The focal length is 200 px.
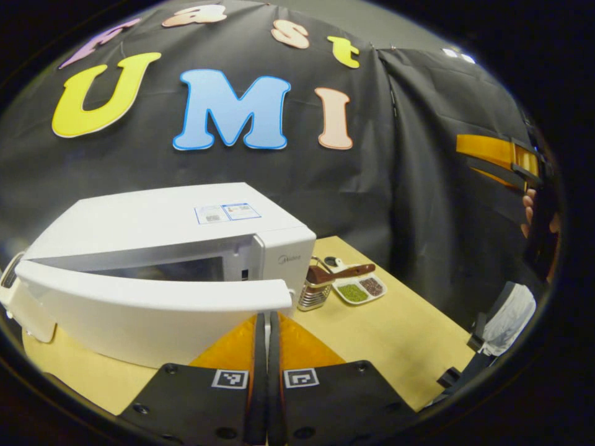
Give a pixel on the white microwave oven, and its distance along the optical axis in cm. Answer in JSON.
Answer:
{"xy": [167, 217], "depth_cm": 23.8}

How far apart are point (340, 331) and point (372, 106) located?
100.5cm

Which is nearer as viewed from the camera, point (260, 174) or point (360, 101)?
point (260, 174)

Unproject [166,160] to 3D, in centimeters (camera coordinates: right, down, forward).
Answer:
(-35.2, -20.3, 43.2)

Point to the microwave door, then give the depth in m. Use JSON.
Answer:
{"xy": [155, 294], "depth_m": 0.110}

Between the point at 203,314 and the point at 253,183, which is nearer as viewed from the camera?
the point at 203,314

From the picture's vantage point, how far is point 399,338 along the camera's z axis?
0.372 metres

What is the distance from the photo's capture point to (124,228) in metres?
0.186

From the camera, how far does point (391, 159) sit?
2.740 ft

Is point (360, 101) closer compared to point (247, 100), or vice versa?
point (247, 100)

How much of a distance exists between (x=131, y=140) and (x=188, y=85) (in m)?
0.238

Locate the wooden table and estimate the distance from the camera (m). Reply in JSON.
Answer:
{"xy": [396, 334], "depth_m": 0.385}

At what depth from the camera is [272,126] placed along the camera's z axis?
1.821ft

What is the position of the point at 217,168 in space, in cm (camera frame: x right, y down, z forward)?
(-23.0, -18.5, 53.0)

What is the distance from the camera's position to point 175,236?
0.197 m

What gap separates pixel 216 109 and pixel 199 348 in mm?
606

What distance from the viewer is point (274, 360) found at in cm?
7.4

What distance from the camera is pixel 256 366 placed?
0.068m

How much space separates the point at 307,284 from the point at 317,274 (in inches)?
1.43

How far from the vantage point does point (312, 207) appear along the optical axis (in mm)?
755

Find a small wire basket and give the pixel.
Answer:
(313, 295)
